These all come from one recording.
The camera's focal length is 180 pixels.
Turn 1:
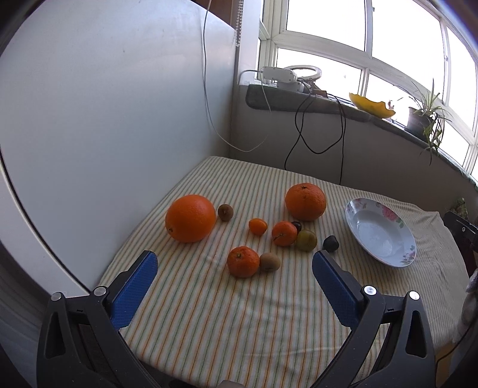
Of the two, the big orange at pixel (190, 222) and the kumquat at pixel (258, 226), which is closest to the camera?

The big orange

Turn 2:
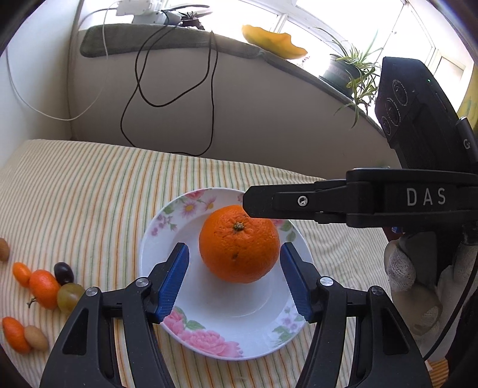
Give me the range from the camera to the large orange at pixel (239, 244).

13.8 centimeters

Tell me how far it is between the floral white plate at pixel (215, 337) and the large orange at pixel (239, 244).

8.3 centimeters

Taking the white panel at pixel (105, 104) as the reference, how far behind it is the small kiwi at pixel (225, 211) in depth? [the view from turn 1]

13.7 centimeters

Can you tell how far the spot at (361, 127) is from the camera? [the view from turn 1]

46.7 centimeters

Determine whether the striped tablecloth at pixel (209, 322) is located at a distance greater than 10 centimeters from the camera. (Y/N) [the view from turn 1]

Y

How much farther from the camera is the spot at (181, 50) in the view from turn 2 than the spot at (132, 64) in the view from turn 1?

11.3 centimeters

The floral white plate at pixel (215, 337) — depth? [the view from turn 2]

11.4 centimeters

